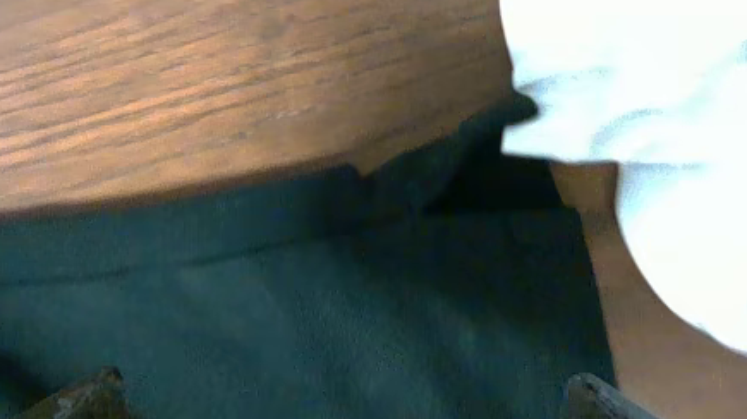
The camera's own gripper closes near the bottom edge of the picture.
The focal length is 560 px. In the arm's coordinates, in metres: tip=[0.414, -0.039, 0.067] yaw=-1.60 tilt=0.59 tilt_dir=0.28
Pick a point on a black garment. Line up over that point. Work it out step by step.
Black garment: pixel (342, 318)
Going straight down, the gripper lands at: (391, 363)
Gap right in the picture ≈ -0.014 m
Gap up in the picture ≈ 0.013 m
Picture right, in the arm's axes = (cos(yaw), sin(yaw)) = (cos(-1.60), sin(-1.60)) = (-0.029, -1.000)
Picture up, in the arm's axes = (-sin(yaw), cos(yaw)) = (1.000, -0.029)
Move = gap right · picture right + gap up · picture up = -0.014 · (-0.029, -1.000) + 0.013 · (1.000, -0.029) = (0.013, 0.014) m
Target = tip + move = (0.414, -0.039) + (0.013, 0.014) = (0.427, -0.025) m
Length of the move = √(0.013² + 0.014²) = 0.019 m
Lined up before the move (within 0.02 m)? 0.019 < 0.02, so yes
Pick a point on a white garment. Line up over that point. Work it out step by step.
White garment: pixel (701, 19)
Going straight down, the gripper lands at: (391, 363)
Gap right in the picture ≈ 0.085 m
Gap up in the picture ≈ 0.095 m
Picture right, in the arm's axes = (cos(yaw), sin(yaw)) = (cos(-1.60), sin(-1.60)) = (-0.029, -1.000)
Picture up, in the arm's axes = (-sin(yaw), cos(yaw)) = (1.000, -0.029)
Move = gap right · picture right + gap up · picture up = 0.085 · (-0.029, -1.000) + 0.095 · (1.000, -0.029) = (0.093, -0.088) m
Target = tip + move = (0.414, -0.039) + (0.093, -0.088) = (0.507, -0.127) m
Length of the move = √(0.093² + (-0.088)²) = 0.128 m
Lined up before the move (within 0.02 m)? 0.128 ≥ 0.02, so no
